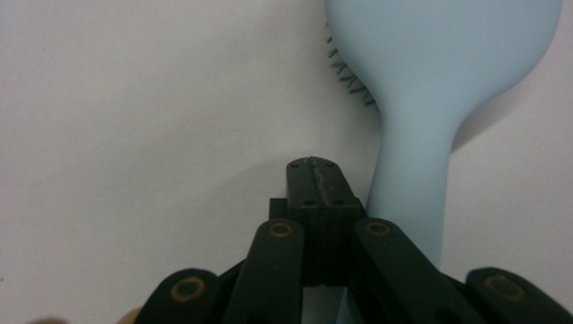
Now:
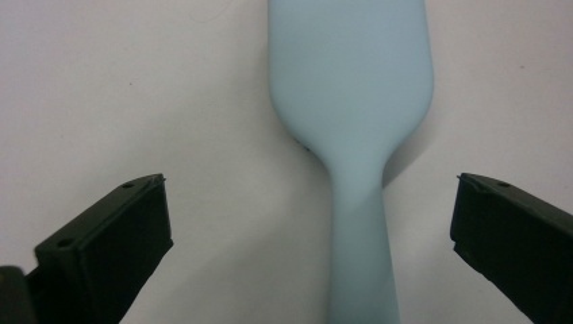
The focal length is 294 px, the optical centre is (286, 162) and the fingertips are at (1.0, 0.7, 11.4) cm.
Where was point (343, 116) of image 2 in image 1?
[423, 53]
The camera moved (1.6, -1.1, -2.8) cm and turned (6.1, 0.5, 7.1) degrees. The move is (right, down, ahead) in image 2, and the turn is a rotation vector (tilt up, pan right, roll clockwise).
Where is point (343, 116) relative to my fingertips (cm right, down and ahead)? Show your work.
Match in image 1: (423, 53)
Lens distortion: small
Without the rotation = (423, 53) rotated by (-6.1, -0.5, -7.1) degrees = (403, 73)
Shift in x = 403 - 343 = 60 px
Pixels from centre = 403 - 286 = 117 px
Depth = (focal length · move right - pixels from centre · move ahead) / shift = (294 · 1.6 - 117 · (-2.8)) / 60 = (470.4 - (-327.6)) / 60 = 798 / 60 = 13.3 cm
Right of the camera = (x - centre x) · depth / focal length = (343 - 286) · 13.3 / 294 = 2.6 cm
Down from the camera = (y - centre y) · depth / focal length = (116 - 162) · 13.3 / 294 = -2.1 cm
Offset = (right, down, depth) - fingertips = (2.6, -2.1, 13.3) - (1.0, 0.7, 11.4) = (1.6, -2.8, 1.9) cm
Would closing now pinch that exact spot? no
